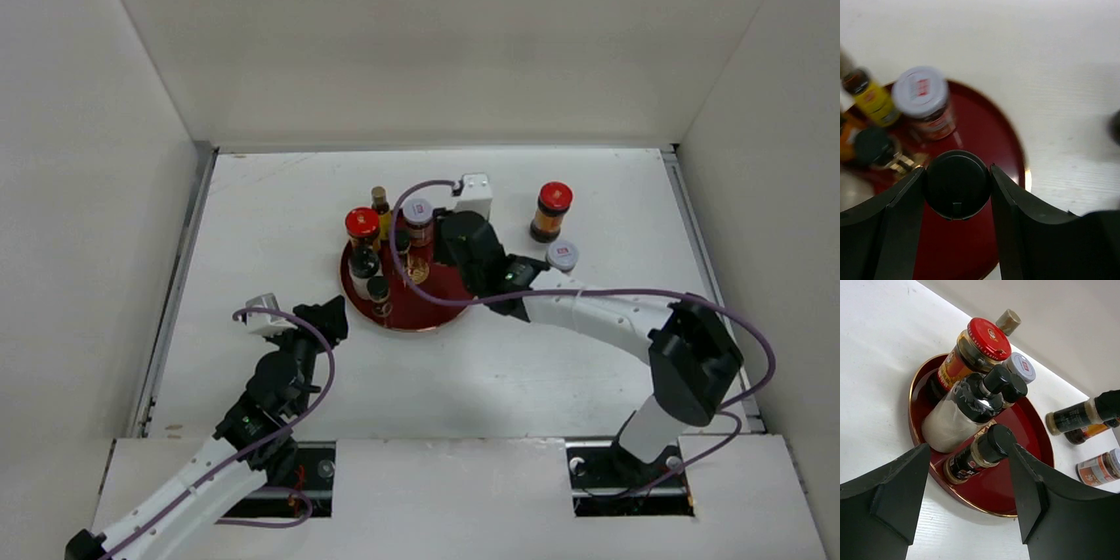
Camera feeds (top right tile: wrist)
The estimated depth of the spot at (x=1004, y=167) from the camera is 0.320 m.
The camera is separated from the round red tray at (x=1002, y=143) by 0.332 m.
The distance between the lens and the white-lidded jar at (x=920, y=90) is 0.256 m.
